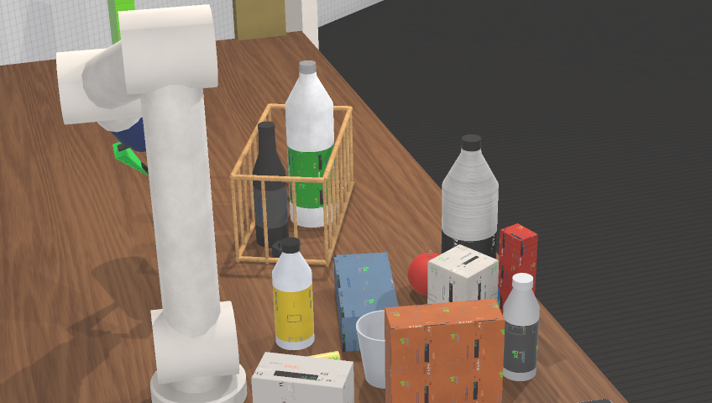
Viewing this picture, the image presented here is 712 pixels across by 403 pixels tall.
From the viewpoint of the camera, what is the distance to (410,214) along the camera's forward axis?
2.338m

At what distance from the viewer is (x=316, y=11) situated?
4022 millimetres

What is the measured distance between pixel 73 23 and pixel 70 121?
2877mm

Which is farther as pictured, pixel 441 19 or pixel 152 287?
pixel 441 19

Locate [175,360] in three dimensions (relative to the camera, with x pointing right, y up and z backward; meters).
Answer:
(-0.254, -0.224, -1.714)

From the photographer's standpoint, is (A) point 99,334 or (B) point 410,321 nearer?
(B) point 410,321

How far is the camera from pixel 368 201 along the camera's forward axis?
7.843 feet

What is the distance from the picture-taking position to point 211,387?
1763 millimetres

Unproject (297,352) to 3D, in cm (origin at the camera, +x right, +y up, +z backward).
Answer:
(-9.2, -23.7, -191.5)

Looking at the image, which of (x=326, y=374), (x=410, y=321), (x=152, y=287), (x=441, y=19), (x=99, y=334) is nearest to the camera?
(x=410, y=321)

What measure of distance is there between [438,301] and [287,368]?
0.251 metres

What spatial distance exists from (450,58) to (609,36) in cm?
78.3

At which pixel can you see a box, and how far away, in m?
(361,291), 1.954 m

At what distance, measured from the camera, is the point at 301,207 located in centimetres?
228.4

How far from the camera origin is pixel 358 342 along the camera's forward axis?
6.257 ft

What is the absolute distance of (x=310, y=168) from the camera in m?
2.243

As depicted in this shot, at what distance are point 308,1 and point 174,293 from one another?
96.13 inches

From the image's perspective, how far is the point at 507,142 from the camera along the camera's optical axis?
14.683ft
